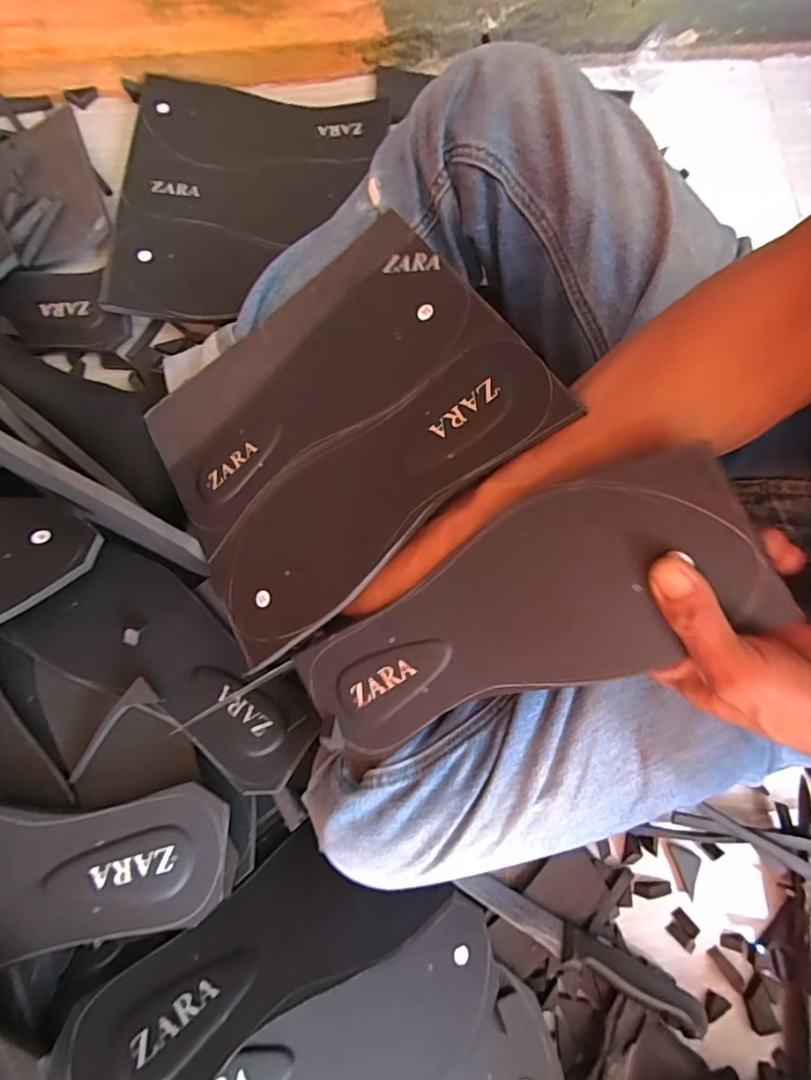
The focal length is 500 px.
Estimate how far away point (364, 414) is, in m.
0.339
